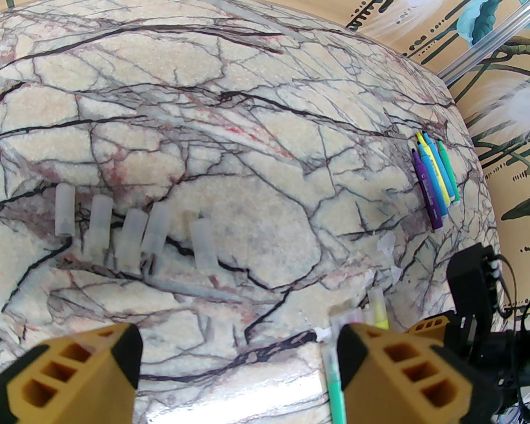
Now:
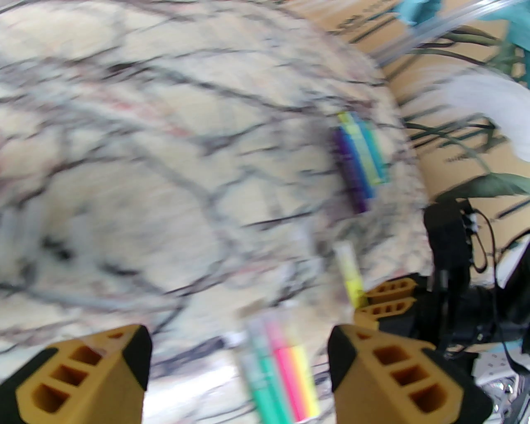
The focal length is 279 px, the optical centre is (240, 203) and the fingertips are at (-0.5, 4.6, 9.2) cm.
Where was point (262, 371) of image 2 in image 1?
[338, 365]
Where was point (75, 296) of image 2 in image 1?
[189, 287]
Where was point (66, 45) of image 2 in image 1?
[175, 72]
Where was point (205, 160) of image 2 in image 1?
[305, 178]
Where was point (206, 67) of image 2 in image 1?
[299, 96]
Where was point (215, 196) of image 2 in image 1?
[314, 209]
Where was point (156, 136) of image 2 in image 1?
[264, 157]
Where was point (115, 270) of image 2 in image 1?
[228, 266]
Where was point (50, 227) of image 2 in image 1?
[172, 229]
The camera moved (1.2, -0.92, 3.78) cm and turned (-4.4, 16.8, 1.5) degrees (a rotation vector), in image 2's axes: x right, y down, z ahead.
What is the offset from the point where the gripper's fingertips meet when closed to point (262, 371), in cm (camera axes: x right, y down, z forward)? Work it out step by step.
In image 1: (338, 365)
Lens distortion: too large to triangulate
Depth by eye ≈ 18.8 cm
Right of the camera ≈ 1.8 cm
Down from the camera ≈ 13.3 cm
From the fingertips = (right, down, depth) - fingertips = (1.8, 13.3, 18.8) - (-0.5, 4.6, 9.2) = (2.3, 8.7, 9.6) cm
Between the fingers? no
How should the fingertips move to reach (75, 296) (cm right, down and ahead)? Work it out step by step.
In image 1: (189, 287)
Lens distortion: too large to triangulate
Depth by eye ≈ 13.7 cm
Right of the camera ≈ -10.0 cm
Down from the camera ≈ 5.6 cm
From the fingertips = (right, down, depth) - fingertips = (-10.0, 5.6, 13.7) - (-0.5, 4.6, 9.2) = (-9.5, 1.0, 4.5) cm
Between the fingers? no
